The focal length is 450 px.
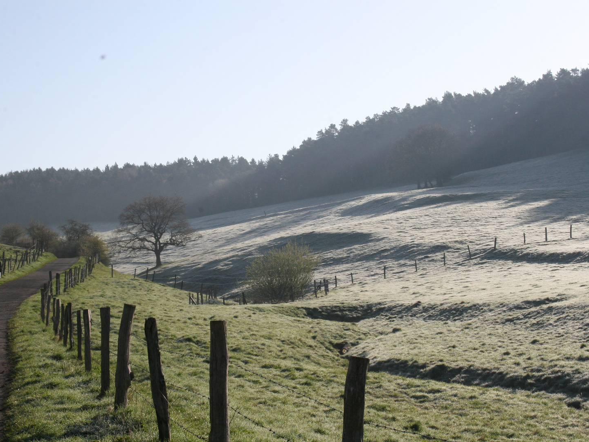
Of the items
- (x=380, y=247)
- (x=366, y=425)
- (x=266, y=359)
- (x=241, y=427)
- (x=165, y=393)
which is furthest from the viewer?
(x=380, y=247)

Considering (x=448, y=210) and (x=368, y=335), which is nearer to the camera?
(x=368, y=335)

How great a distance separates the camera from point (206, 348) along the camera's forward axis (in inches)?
713

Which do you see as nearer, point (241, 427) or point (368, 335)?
point (241, 427)

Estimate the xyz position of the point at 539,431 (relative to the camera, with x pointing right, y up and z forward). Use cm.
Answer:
(614, -527, 1137)

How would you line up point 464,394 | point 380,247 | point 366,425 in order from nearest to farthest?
point 366,425
point 464,394
point 380,247

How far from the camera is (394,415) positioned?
1254 cm

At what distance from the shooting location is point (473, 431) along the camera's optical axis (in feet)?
37.5

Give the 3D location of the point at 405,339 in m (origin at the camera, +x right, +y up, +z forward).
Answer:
(5.47, -5.83, 22.09)

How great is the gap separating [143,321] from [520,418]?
52.1 ft

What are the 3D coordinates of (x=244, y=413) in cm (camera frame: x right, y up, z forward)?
(-117, -448, 1036)

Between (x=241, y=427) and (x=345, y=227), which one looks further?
(x=345, y=227)

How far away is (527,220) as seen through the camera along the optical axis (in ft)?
182

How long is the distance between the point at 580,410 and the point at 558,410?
1.74 ft

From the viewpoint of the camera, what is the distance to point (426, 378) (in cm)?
1702

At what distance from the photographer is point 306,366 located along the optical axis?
17.6 meters

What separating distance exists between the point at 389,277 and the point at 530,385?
27190 millimetres

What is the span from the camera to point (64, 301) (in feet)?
80.5

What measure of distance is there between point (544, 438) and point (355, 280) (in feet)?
107

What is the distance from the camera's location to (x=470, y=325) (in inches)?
896

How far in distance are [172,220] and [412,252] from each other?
44.9m

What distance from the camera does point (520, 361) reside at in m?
16.6

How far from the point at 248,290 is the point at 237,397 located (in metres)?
32.9
